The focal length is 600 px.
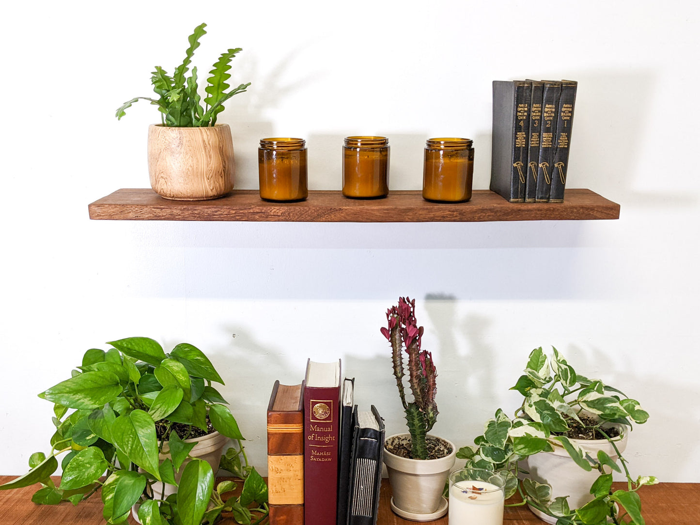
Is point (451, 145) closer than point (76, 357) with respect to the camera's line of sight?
Yes

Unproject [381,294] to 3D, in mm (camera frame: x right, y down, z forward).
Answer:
(61, 63, 1170)

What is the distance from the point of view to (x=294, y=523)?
100 cm

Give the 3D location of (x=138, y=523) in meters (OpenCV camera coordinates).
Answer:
(-0.37, 0.46, 1.06)

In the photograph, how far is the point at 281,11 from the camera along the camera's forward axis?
1.07 m

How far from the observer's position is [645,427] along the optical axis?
3.98 feet

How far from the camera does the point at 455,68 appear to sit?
109 centimetres

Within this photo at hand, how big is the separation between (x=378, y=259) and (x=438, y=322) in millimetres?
172

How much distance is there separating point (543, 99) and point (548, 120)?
0.03 m

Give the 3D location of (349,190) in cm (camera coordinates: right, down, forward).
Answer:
(0, -12, 102)

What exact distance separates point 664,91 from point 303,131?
67 cm

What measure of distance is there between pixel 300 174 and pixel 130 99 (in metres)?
0.36

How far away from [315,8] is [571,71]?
1.56 feet

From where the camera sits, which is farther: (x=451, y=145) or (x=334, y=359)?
(x=334, y=359)

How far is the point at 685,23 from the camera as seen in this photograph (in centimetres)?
108

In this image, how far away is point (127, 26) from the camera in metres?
1.07

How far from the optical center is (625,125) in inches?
43.8

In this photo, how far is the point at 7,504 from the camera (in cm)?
110

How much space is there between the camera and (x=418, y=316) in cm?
118

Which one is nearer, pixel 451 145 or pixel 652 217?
pixel 451 145

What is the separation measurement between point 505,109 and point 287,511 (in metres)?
0.76
